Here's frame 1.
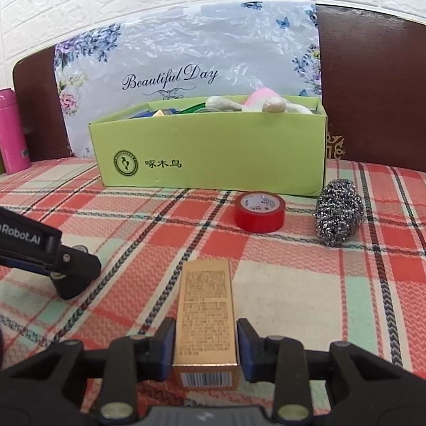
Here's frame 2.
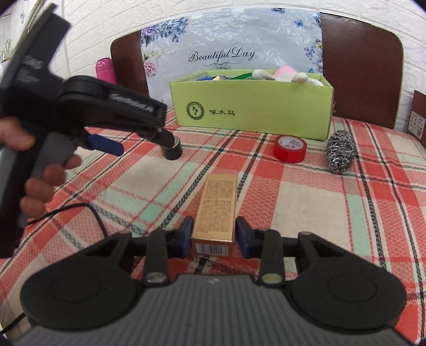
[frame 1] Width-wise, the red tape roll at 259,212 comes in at 4.5 cm.
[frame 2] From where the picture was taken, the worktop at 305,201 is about 18.6 cm away.
